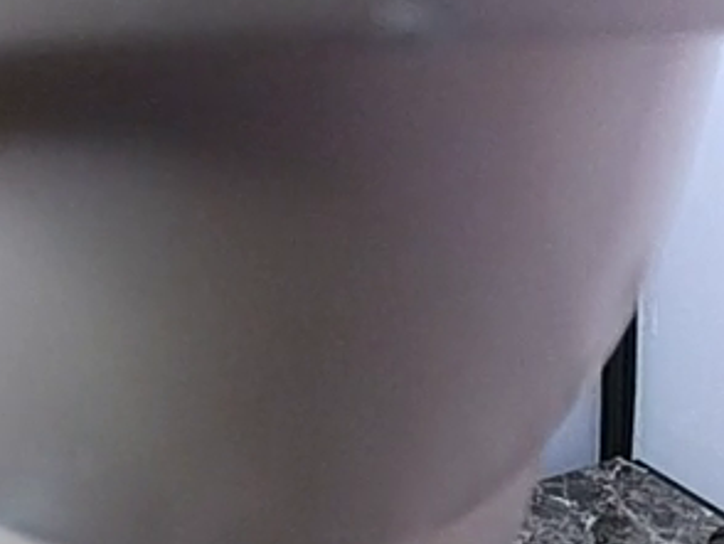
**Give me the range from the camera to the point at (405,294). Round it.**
Depth: 4 cm.

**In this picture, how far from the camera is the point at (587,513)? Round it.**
The depth is 79 cm.

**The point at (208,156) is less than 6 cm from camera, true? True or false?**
True

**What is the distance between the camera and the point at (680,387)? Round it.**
The depth is 85 cm.

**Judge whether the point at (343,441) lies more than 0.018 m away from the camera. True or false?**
True

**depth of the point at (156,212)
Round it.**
Depth: 4 cm.

